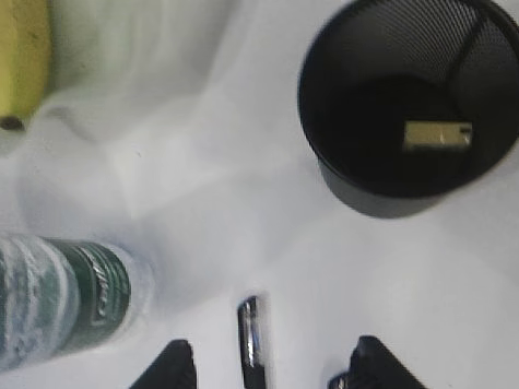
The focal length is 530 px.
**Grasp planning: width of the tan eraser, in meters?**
0.013 m

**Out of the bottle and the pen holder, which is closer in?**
the bottle

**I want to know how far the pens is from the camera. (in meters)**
0.290 m

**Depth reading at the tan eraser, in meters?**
0.266 m

